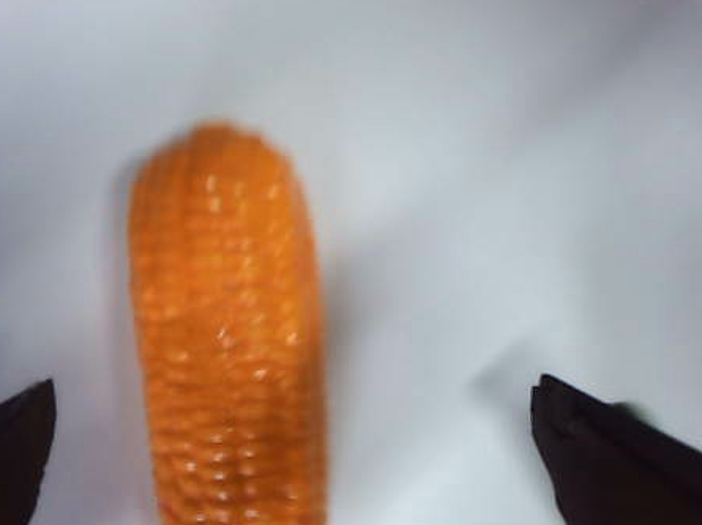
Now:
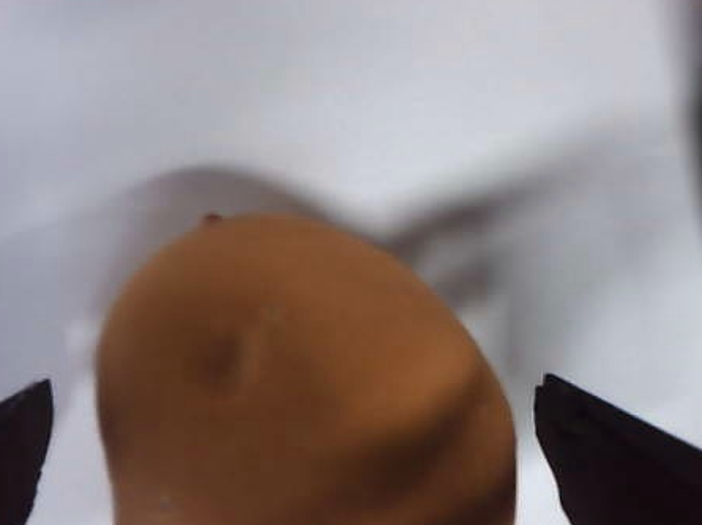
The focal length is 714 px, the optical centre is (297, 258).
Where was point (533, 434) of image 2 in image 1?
on the gripper
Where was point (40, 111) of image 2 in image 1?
out of view
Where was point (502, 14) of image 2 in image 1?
out of view
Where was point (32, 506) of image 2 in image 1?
on the gripper
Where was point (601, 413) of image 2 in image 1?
on the gripper
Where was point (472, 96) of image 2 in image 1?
out of view
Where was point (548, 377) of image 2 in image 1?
on the gripper
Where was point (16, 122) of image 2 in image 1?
out of view
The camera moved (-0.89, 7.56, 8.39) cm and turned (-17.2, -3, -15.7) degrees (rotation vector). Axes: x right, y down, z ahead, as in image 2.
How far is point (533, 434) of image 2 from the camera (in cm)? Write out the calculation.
Same point in image 1: it moves with the camera, so can't triangulate
Depth: about 10.6 cm
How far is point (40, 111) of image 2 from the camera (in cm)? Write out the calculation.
Same point in image 1: out of view, so can't triangulate
Depth: about 14.6 cm
